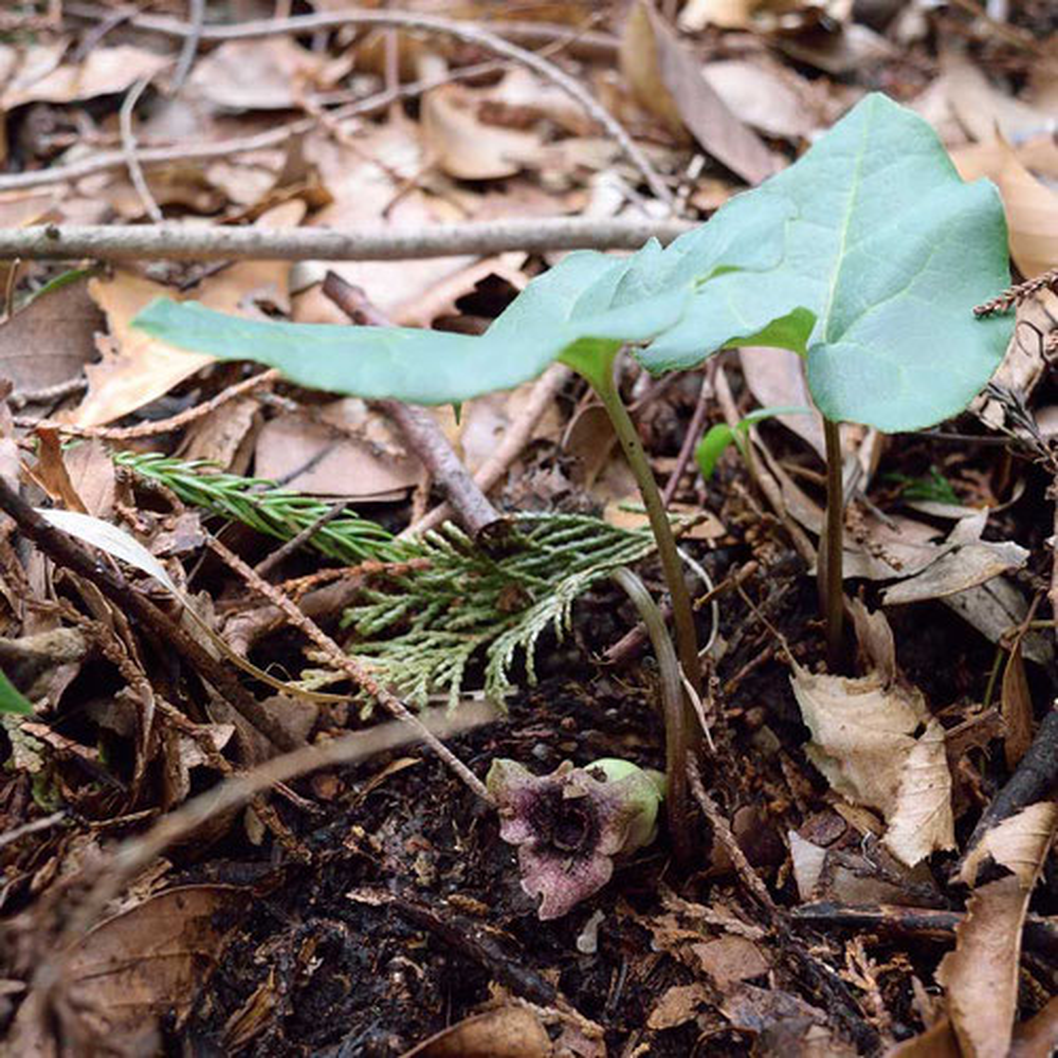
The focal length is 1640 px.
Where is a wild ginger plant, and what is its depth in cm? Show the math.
Position in the image: (707, 293)
Endpoints: (136, 324), (1006, 274)
Size in the image = √((1006 − 136)² + (324 − 274)²) = 871 px
Physical size ≈ 15.3 cm
Distance = focal length × physical size / size in the image = 1640 × 15.3 / 871 = 28.8 cm
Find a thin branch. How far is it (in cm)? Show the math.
Position in the image: (439, 28)
Endpoints: (134, 20), (671, 193)
Size in the image = √((671 − 134)² + (193 − 20)²) = 564 px
Physical size ≈ 15.9 cm
Distance = focal length × physical size / size in the image = 1640 × 15.9 / 564 = 46.2 cm
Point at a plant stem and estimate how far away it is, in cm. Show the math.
Position in the image: (657, 523)
Endpoints: (610, 367), (699, 688)
Size in the image = √((699 − 610)² + (688 − 367)²) = 333 px
Physical size ≈ 5.9 cm
Distance = focal length × physical size / size in the image = 1640 × 5.9 / 333 = 29.1 cm
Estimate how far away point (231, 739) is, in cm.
30.6
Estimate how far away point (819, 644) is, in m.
0.335
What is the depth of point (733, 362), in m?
0.405
